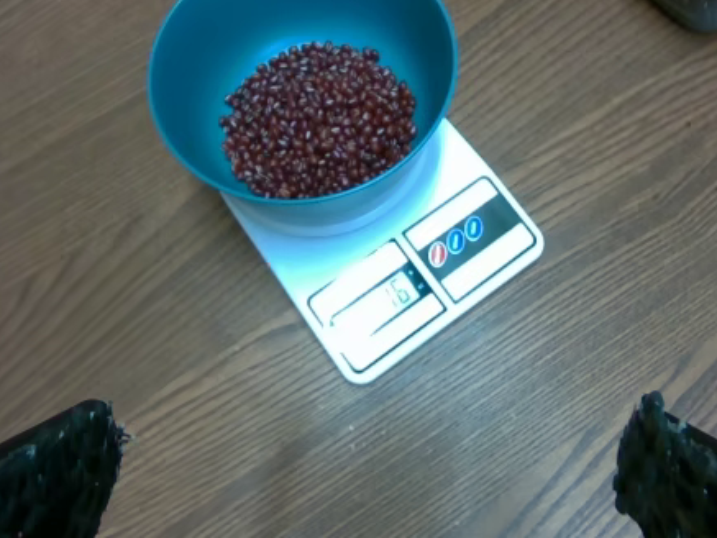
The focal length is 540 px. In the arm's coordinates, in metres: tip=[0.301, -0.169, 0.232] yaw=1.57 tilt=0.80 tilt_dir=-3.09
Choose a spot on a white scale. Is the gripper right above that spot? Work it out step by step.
White scale: pixel (384, 274)
Where the gripper would land: (394, 435)
Error right in the image ≈ -0.005 m
Error up in the image ≈ 0.095 m
Image right, in the arm's axes = (cos(yaw), sin(yaw)) = (cos(1.57), sin(1.57)) = (0.001, 1.000)
Image up, in the arm's axes = (-sin(yaw), cos(yaw)) = (-1.000, 0.001)
Move = error right * image right + error up * image up = -0.005 * (0.001, 1.000) + 0.095 * (-1.000, 0.001) = (-0.095, -0.005) m
New position = tip + move = (0.301, -0.169) + (-0.095, -0.005) = (0.206, -0.174) m
Length of the move = sqrt((-0.095)^2 + (-0.005)^2) = 0.095 m
Lined up (within 0.02 m)? 0.095 >= 0.02, so no
